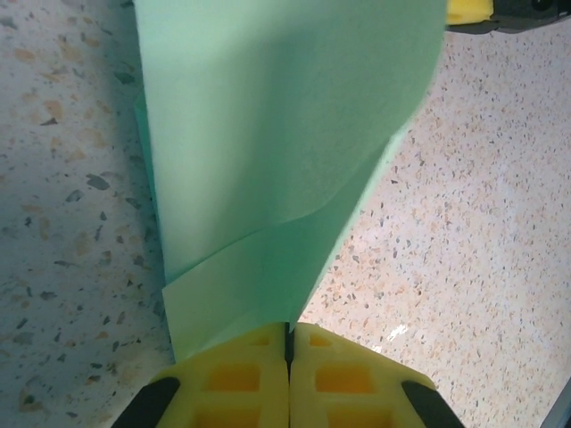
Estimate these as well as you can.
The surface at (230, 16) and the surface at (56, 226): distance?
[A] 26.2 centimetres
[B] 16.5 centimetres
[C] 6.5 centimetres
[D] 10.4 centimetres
C
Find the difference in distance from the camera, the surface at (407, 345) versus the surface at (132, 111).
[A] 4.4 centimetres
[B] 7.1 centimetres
B
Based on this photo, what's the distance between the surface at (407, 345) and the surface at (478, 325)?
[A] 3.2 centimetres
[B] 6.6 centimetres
B
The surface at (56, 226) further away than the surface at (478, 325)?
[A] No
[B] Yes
A
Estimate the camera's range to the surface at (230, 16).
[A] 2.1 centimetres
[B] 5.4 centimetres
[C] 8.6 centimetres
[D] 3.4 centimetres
C
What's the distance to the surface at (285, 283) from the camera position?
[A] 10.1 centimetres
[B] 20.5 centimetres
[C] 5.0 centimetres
A
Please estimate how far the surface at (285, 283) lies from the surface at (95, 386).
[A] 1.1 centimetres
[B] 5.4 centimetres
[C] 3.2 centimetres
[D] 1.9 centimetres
B
